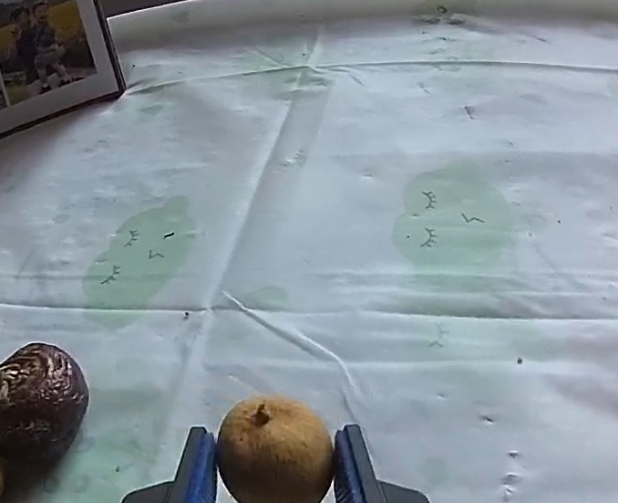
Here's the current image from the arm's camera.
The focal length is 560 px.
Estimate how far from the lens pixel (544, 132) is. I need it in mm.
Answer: Roughly 242 millimetres.
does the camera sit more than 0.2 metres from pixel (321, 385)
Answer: No.
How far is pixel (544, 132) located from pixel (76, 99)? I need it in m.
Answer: It comes to 0.29 metres.
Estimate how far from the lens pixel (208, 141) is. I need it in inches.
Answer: About 11 inches from the camera.
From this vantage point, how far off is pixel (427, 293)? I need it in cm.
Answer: It's about 18 centimetres away.
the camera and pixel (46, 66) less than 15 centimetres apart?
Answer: No.
